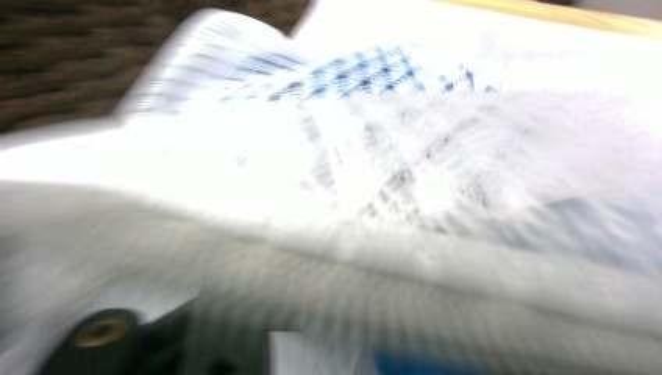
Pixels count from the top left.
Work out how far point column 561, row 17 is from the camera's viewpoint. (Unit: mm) Point column 561, row 17 sits about 314 millimeters away.
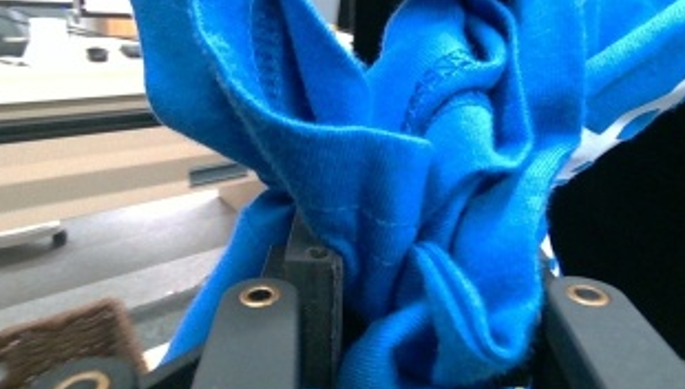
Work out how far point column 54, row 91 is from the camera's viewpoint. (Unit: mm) Point column 54, row 91 sits about 1168 millimeters away.
